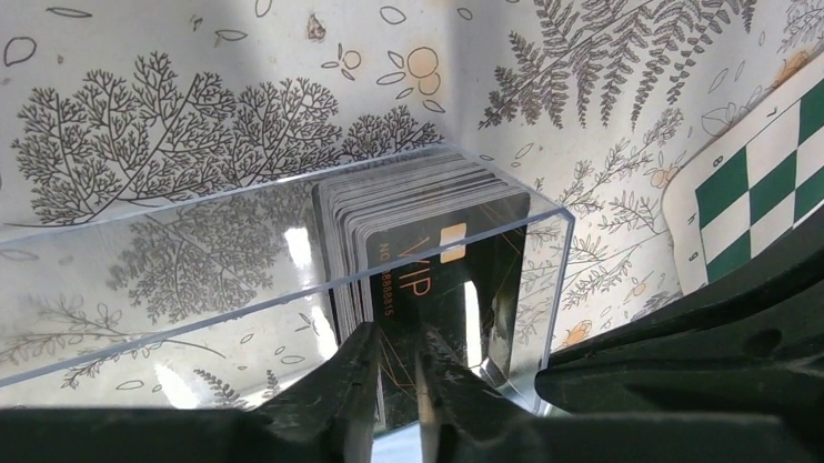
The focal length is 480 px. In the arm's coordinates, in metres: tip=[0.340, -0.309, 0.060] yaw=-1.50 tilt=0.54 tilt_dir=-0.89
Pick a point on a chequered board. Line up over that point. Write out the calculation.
Chequered board: pixel (767, 188)
Going straight down, the gripper lands at: (395, 331)
Offset right in the image ≈ 0.269 m
Offset up in the image ≈ -0.015 m (as if seen from straight overhead; perspective puts the point's pixel above the landing spot)
Image right, in the arm's axes = (cos(yaw), sin(yaw)) = (cos(-1.50), sin(-1.50)) = (0.071, -0.997)
Image up, in the arm's axes = (-sin(yaw), cos(yaw)) = (0.997, 0.071)
Move = offset right * image right + offset up * image up = 0.269 * (0.071, -0.997) + (-0.015) * (0.997, 0.071) = (0.004, -0.269) m
Target = tip + move = (0.340, -0.309) + (0.004, -0.269) = (0.344, -0.578) m
Distance to move = sqrt(0.004^2 + (-0.269)^2) = 0.269 m
Already lined up (within 0.02 m)? 0.269 >= 0.02, so no
